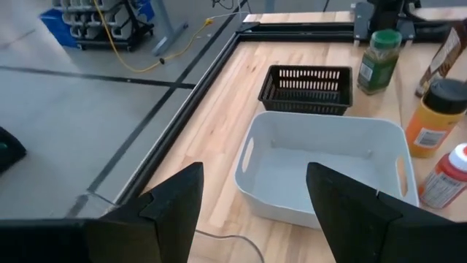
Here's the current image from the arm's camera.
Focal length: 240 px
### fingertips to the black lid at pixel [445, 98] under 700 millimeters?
yes

